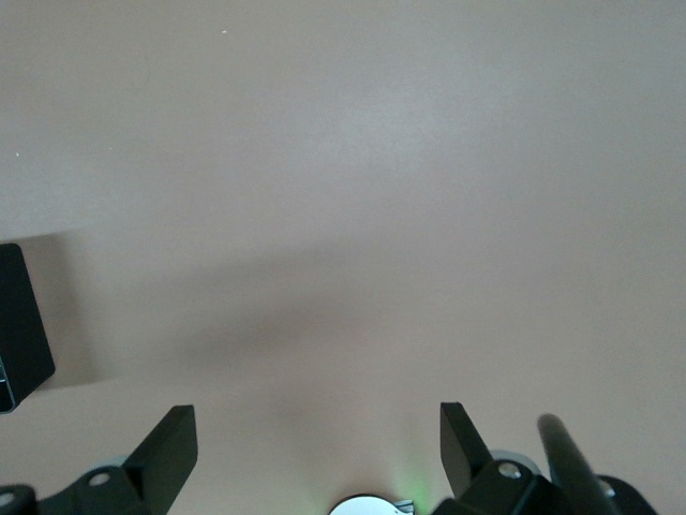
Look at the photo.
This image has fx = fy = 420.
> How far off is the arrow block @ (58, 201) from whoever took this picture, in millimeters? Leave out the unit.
Not in view
> What depth would a depth sensor at the camera report for the point at (392, 355), in millimeters? Leave out the unit.
688
